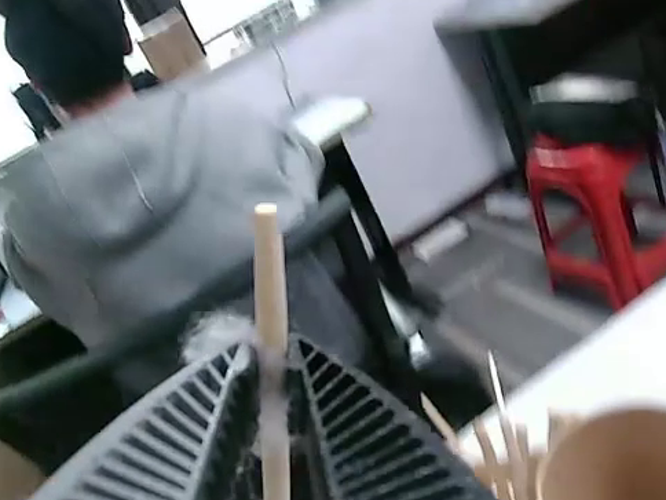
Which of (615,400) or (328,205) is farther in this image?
(328,205)

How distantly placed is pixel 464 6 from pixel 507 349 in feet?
3.687

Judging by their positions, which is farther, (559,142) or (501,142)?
(501,142)

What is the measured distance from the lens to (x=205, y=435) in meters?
0.097

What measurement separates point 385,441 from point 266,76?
1.974 meters

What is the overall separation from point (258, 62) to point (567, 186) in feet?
3.336

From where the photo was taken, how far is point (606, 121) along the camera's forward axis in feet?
4.601

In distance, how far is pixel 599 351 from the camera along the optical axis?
516 mm

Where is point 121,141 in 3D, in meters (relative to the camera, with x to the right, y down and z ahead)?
(-0.243, -0.125, 0.702)

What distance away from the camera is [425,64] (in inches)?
83.10

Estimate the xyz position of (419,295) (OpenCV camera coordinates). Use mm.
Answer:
(248, 131, 1847)

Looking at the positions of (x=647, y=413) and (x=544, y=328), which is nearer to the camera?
(x=647, y=413)

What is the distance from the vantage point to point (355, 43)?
79.75 inches

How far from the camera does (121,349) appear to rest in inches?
24.19

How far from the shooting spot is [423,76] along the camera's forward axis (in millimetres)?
2119

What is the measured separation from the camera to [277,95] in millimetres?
1994

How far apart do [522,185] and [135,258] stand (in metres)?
1.648
